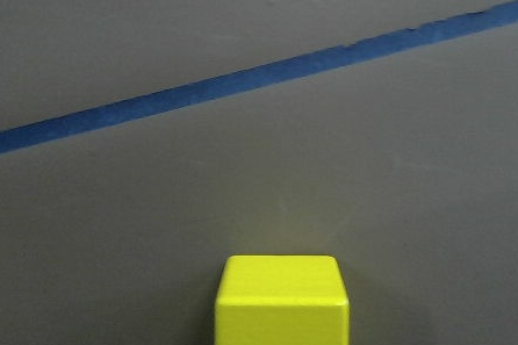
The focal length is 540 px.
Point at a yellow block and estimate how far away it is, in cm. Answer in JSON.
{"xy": [282, 304], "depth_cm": 20.5}
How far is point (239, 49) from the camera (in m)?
0.251
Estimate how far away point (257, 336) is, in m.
0.204
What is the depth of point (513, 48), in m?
0.256
